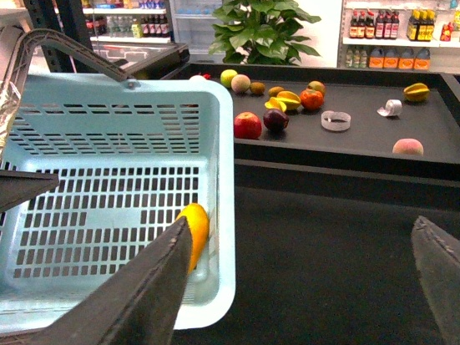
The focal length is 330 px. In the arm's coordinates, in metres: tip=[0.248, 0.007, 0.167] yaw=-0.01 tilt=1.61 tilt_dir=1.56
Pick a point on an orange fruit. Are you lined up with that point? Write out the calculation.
Orange fruit: at (195, 214)
Going straight down, the gripper lands: below the image
Error right in the image: about -0.127 m
Error up in the image: about 0.336 m
Image right, in the arm's axes = (cos(yaw), sin(yaw)) = (cos(-0.01), sin(-0.01)) = (1.000, -0.010)
Image up, in the arm's axes = (-sin(yaw), cos(yaw)) = (0.010, 1.000)
Move = error right * image right + error up * image up = -0.127 * (1.000, -0.010) + 0.336 * (0.010, 1.000) = (-0.124, 0.337) m
New position = tip + move = (0.248, 0.007) + (-0.124, 0.337) = (0.124, 0.344) m
Length of the move = sqrt((-0.124)^2 + 0.337^2) = 0.359 m
Lined up (within 0.02 m)? 0.359 >= 0.02, so no
